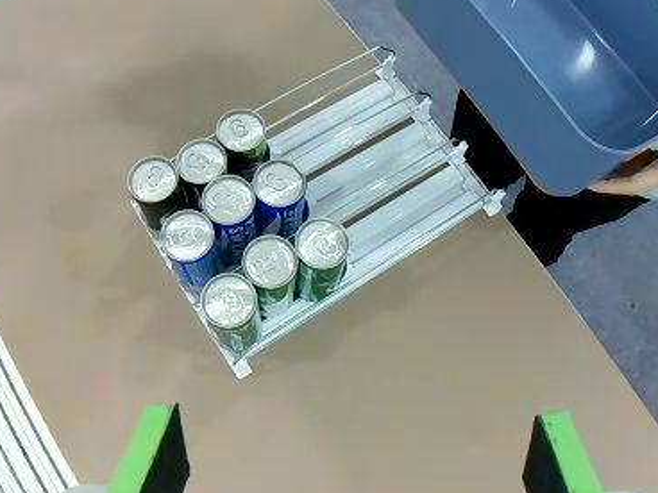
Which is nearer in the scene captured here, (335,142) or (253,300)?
(253,300)

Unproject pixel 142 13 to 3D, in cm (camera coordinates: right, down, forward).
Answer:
(-26.7, -33.1, 85.0)

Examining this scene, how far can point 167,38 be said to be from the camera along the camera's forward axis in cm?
83.8

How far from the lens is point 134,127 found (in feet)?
2.592

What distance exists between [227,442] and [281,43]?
52.0 centimetres

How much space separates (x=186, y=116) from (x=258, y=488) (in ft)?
1.513

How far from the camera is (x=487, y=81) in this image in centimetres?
52.7

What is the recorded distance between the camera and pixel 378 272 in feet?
2.428

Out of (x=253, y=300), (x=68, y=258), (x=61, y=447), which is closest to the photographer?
(x=253, y=300)

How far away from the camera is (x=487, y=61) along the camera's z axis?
1.677 feet

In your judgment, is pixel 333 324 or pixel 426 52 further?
pixel 426 52

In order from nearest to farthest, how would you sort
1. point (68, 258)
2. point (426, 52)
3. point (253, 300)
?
point (253, 300), point (68, 258), point (426, 52)

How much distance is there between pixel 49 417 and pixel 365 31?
1.607 metres

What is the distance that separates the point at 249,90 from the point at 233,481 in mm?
484

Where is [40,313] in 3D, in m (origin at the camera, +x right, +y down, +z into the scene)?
(-0.340, 0.079, 0.703)

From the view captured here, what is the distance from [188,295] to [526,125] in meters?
0.410

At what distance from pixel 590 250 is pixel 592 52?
1.304 meters

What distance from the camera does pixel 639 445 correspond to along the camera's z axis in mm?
694

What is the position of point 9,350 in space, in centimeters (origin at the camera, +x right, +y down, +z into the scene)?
(-37.5, 12.3, 68.5)

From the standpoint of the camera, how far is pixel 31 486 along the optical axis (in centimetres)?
75.8

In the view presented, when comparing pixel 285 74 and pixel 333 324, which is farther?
pixel 285 74

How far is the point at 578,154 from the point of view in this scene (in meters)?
0.473

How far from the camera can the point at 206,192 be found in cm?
60.9
